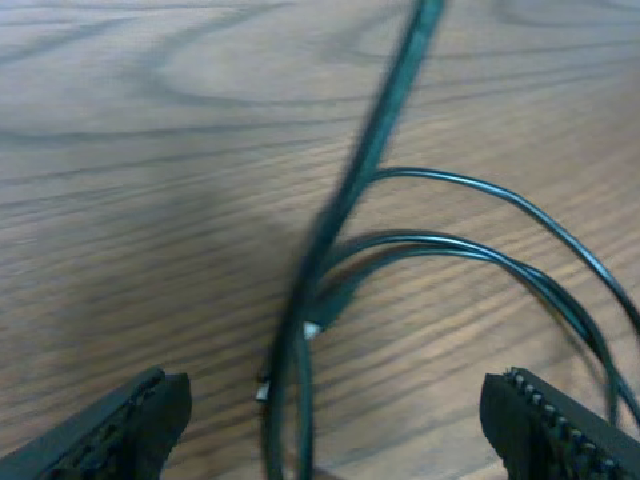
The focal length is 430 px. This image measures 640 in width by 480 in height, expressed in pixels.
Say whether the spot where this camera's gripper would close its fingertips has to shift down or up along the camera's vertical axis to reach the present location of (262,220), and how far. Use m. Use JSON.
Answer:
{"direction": "up", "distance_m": 0.042}

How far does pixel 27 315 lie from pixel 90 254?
0.03 meters

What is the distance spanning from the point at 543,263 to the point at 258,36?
0.627ft

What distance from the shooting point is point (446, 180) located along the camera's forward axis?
8.64 inches

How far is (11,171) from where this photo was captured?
0.17 m

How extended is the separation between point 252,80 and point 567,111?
196mm

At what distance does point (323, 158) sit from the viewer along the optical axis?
0.21m

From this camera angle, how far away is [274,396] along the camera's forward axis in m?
0.15

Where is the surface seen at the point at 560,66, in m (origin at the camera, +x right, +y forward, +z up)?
(0.164, 0.286, 0.119)

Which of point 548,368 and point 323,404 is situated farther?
point 548,368

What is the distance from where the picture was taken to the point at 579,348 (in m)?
0.19

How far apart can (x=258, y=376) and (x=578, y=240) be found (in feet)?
0.58

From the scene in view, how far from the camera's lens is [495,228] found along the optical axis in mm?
213

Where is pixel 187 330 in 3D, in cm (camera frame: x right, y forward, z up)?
(-4.9, 16.2, -3.3)

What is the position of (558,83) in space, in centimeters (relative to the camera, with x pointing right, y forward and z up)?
(15.7, 27.7, 10.3)

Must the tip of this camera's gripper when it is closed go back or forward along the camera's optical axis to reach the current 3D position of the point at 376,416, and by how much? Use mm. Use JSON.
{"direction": "forward", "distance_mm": 67}

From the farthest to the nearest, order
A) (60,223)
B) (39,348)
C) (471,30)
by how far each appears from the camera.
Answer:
1. (471,30)
2. (60,223)
3. (39,348)

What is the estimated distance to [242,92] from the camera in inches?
8.55

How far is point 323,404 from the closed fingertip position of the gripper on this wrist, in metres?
0.07

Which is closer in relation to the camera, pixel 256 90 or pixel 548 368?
pixel 548 368

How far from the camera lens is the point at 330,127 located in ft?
0.72

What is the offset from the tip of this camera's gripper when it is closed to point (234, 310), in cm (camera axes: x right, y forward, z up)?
(-3.6, 7.4, 0.7)

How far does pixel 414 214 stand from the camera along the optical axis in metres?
0.21

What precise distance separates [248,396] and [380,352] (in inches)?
2.12

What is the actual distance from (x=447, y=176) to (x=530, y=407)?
6.23 inches

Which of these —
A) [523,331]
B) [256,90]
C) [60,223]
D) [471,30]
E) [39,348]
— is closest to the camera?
[39,348]

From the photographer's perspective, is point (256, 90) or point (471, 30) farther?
point (471, 30)
